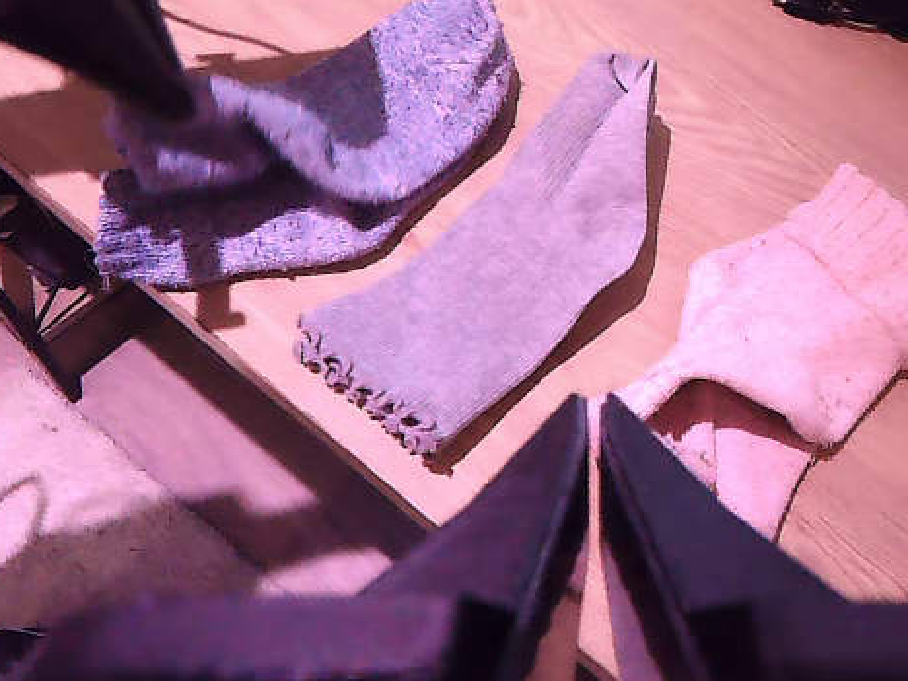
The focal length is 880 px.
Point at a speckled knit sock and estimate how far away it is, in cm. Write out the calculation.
Position in the image: (300, 172)
Edge pixels: (98, 231), (509, 86)
Apparent size = sqrt((509 - 98)**2 + (231 - 86)**2) = 436 px
Physical size ~ 21.5 cm
Distance from the camera = focal length * physical size / apparent size = 880 * 21.5 / 436 = 43.4 cm
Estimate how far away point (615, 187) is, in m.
0.425
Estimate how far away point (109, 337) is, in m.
1.089
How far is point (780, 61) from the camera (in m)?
0.564
